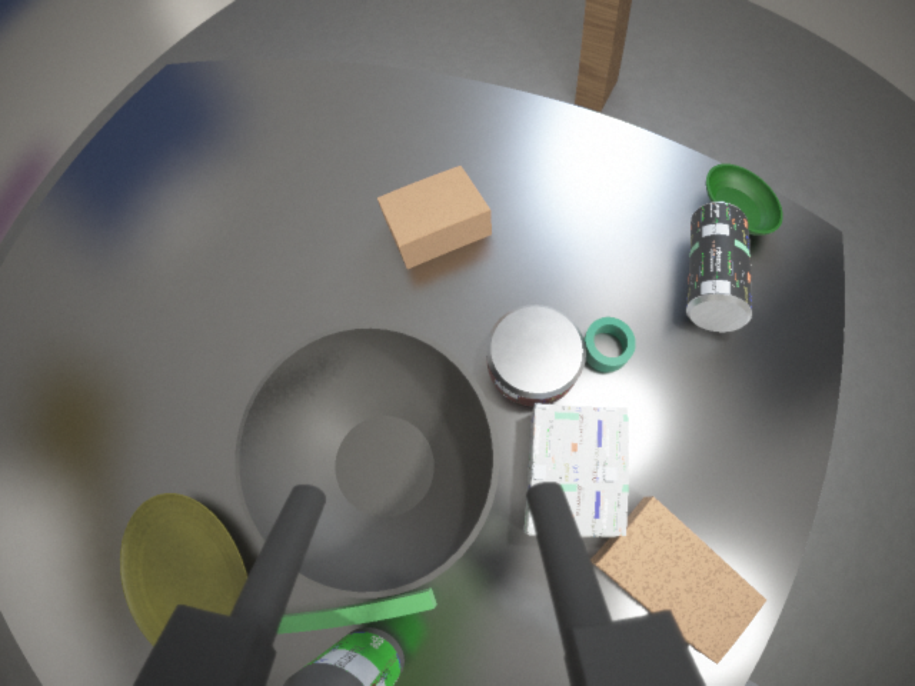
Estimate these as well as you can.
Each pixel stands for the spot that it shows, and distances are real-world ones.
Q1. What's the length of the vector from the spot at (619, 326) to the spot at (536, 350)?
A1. 9 cm

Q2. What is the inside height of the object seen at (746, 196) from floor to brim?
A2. 2 cm

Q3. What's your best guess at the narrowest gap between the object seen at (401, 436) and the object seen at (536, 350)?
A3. 3 cm

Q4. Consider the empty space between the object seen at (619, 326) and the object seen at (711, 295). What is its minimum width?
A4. 6 cm

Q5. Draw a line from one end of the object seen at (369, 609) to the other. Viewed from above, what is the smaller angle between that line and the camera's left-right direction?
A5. 17 deg

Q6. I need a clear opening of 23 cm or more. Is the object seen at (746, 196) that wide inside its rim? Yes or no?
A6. no

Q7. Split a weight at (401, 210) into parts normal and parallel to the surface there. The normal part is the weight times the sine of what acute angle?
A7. 90 deg

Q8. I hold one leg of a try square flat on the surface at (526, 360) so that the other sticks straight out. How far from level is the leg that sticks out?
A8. 90 deg

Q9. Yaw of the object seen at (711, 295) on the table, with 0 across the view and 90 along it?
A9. 71 deg

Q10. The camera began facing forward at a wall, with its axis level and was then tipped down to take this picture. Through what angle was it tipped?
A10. 67 deg

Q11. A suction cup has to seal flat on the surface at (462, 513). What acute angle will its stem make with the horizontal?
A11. 36 deg

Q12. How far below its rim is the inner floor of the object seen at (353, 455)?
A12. 8 cm

